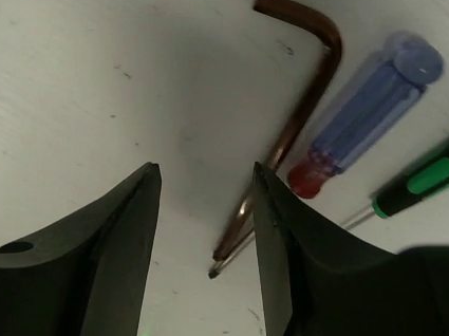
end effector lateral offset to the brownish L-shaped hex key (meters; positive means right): 0.037
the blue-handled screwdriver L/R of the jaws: right
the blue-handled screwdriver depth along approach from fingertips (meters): 0.014
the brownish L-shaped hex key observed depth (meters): 0.148
